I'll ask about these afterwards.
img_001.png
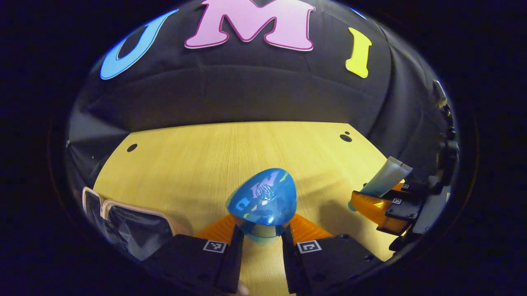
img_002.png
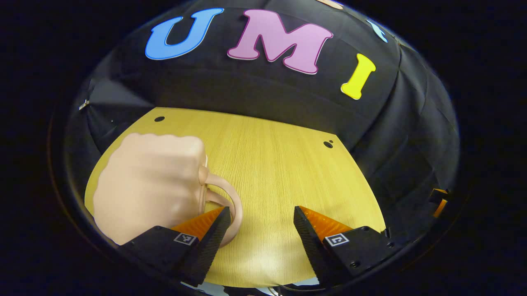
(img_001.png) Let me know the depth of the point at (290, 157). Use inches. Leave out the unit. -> 13.9
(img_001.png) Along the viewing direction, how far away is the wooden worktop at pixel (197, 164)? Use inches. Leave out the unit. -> 12.1
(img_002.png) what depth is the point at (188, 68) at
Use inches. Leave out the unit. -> 14.1
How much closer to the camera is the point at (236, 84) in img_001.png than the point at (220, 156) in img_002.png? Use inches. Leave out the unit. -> 2.8
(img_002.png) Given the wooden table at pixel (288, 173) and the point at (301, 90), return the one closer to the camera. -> wooden table at pixel (288, 173)
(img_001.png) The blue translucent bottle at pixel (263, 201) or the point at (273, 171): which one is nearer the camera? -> blue translucent bottle at pixel (263, 201)
